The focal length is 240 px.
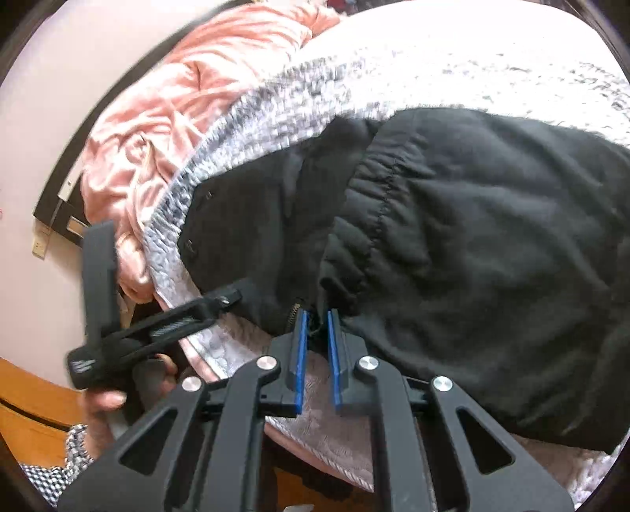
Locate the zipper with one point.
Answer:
(293, 313)

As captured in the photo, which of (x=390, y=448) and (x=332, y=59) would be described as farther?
(x=332, y=59)

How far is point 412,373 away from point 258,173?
0.932ft

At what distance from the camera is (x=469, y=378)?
0.106 metres

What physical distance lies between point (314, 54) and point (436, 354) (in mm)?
923

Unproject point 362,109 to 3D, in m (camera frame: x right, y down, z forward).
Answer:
(0.069, -0.226, 0.311)

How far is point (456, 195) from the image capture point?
0.133 m

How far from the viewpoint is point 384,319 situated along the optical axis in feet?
0.497

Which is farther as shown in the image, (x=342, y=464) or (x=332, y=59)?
(x=332, y=59)

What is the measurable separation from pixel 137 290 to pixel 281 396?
597 mm

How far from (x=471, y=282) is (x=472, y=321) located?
0.022m

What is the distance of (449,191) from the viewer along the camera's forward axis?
136 millimetres

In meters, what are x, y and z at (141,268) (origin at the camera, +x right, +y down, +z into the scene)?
(-0.405, 0.021, 0.453)

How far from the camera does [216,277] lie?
11.80 inches

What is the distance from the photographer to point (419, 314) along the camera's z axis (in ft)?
0.453

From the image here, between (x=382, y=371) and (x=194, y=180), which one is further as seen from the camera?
(x=194, y=180)

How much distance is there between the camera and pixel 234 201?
30.8 cm

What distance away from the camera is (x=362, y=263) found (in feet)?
0.536
